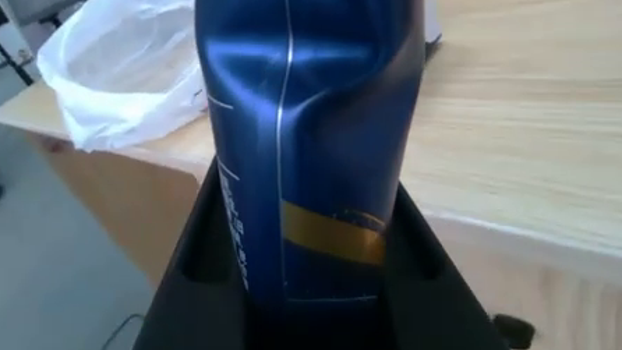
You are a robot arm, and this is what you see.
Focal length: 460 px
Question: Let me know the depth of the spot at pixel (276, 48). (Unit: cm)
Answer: It's roughly 5.7 centimetres from the lens.

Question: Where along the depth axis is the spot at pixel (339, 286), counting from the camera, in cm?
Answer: The camera is 7.5 centimetres from the spot at pixel (339, 286).

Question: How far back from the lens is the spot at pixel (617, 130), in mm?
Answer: Approximately 256 millimetres.

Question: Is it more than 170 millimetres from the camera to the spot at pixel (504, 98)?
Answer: yes

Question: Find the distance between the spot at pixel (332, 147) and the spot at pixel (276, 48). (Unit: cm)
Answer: roughly 1.5 centimetres

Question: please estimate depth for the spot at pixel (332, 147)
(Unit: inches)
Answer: Estimated at 2.4 inches.

